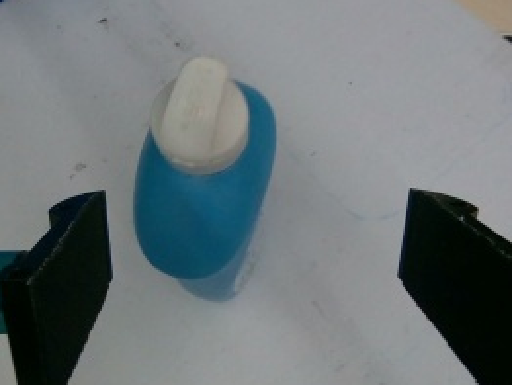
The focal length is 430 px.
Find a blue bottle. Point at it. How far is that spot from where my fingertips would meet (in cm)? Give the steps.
Where the fingertips would meet: pixel (244, 215), depth ≈ 11.2 cm
Blue bottle: pixel (206, 157), depth ≈ 14.1 cm
Ahead = object depth - fingertip depth = 14.1 - 11.2 = 2.9 cm
Right of the fingertips ≈ -1.0 cm
Down from the fingertips ≈ -1.8 cm
Total distance = √(ahead² + right² + down²) = √(2.9² + (-1.0)² + (-1.8)²) = 3.6 cm
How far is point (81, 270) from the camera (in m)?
0.085
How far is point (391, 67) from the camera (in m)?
0.352
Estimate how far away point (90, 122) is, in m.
0.358
